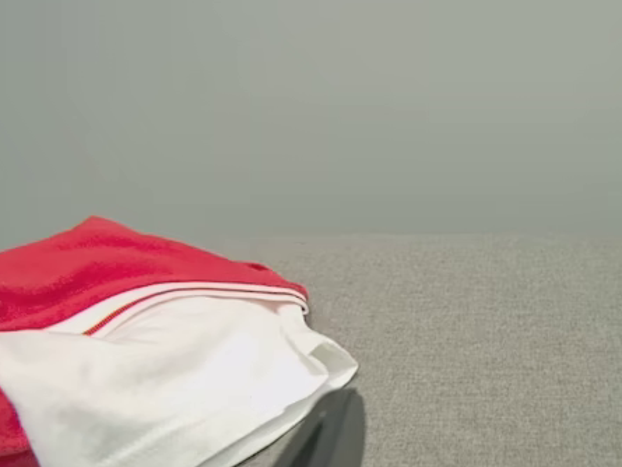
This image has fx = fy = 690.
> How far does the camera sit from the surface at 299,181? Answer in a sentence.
The z-distance from the camera to the surface at 299,181 is 724 mm.
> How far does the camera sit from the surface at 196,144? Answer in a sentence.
The z-distance from the camera to the surface at 196,144 is 736 mm.
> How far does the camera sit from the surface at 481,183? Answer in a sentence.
The z-distance from the camera to the surface at 481,183 is 676 mm.
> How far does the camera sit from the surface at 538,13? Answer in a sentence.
The z-distance from the camera to the surface at 538,13 is 595 mm.
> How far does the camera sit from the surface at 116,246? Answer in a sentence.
The z-distance from the camera to the surface at 116,246 is 346 mm.
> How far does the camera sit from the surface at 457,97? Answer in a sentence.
The z-distance from the camera to the surface at 457,97 is 646 mm.
